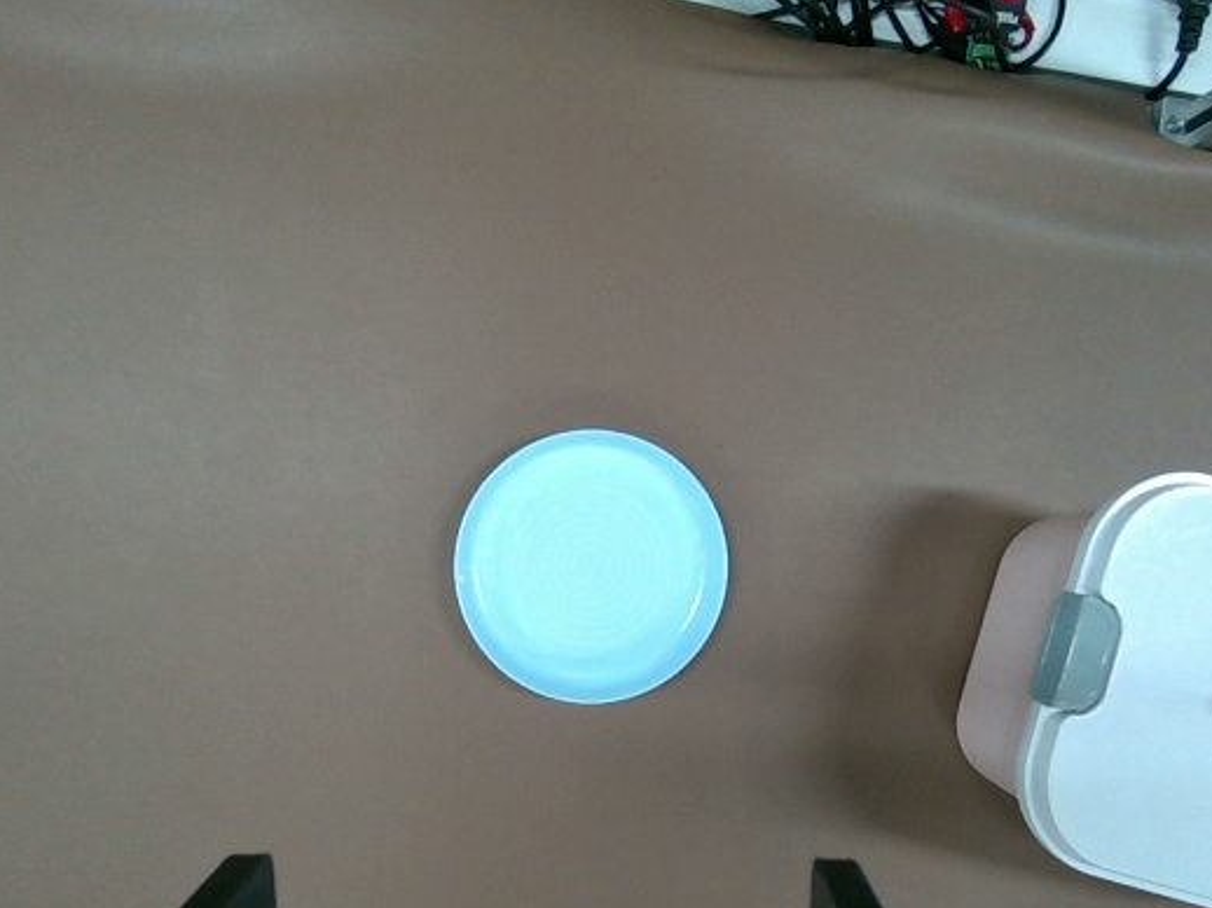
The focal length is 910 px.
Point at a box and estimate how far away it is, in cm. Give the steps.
Pixel: (1189, 675)
Edge pixels: (1148, 480), (1148, 890)
Span in the image = 890 - 480 = 410 px
Real span ~ 23.3 cm
Depth = focal length * real span / span in the image = 910 * 23.3 / 410 = 51.7 cm
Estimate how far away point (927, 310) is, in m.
0.648
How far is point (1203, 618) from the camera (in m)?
0.510
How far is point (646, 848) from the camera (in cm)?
64.6
